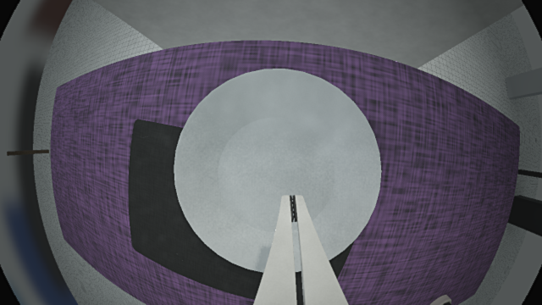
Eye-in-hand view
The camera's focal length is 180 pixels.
- Depth to the plate at pixel (x=273, y=158), please.
- ~19.3 centimetres
- Depth of pixel (x=215, y=153) from the viewer?
- ~19.7 centimetres
- Let me know the depth of pixel (x=356, y=115).
- ~16.7 centimetres
- How far is pixel (x=247, y=117) from me, looking through this camera?
- ~19.2 centimetres
